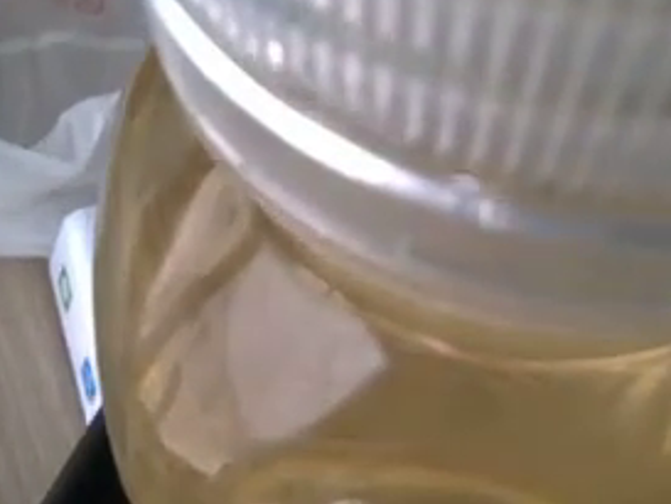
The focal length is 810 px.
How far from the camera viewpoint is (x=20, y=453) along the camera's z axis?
0.336m

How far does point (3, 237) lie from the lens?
353 mm

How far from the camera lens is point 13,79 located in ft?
1.397

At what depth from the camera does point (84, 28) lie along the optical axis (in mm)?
460

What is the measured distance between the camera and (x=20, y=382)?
352mm
